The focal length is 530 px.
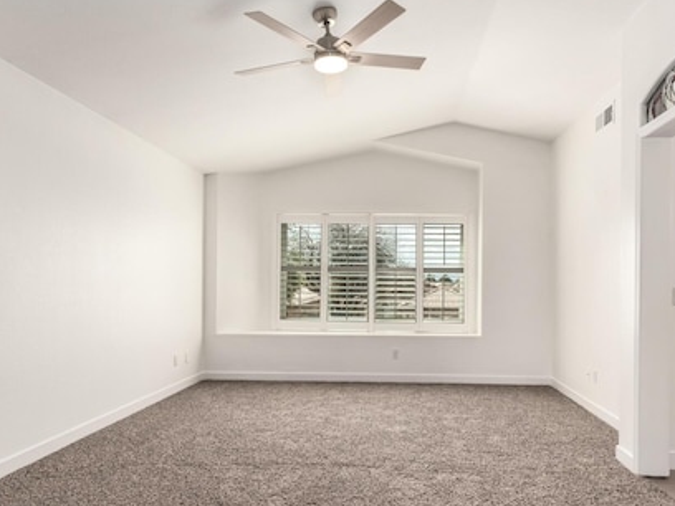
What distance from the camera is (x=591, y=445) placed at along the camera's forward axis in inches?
138

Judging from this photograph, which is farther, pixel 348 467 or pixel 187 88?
pixel 187 88

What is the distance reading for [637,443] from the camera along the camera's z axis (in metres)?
2.93

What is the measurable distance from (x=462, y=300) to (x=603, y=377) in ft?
7.63

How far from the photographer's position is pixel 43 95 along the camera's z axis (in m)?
3.63

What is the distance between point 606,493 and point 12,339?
3.46 m

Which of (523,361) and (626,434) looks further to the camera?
(523,361)

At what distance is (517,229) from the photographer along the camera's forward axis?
18.9 ft

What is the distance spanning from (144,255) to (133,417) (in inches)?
55.3

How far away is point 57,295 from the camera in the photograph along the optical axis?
3.74 meters

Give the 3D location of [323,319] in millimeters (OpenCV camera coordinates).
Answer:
(-155, 829, 6571)

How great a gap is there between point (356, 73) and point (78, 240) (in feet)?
7.81

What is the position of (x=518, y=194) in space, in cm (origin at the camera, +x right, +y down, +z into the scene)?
(201, -65, 580)

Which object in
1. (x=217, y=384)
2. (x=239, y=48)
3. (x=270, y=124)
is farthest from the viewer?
(x=217, y=384)

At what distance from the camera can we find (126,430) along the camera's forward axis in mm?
4089

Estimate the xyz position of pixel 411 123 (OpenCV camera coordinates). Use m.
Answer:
(0.79, -1.36, 5.66)

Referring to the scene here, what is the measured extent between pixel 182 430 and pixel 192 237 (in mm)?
2498

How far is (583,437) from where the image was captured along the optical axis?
3.70 metres

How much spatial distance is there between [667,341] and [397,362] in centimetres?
333

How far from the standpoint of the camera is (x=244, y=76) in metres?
3.89

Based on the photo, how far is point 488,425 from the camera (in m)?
4.05

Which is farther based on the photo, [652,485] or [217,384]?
[217,384]

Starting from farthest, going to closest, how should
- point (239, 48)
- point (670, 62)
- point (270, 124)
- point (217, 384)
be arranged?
point (217, 384) > point (270, 124) > point (239, 48) > point (670, 62)
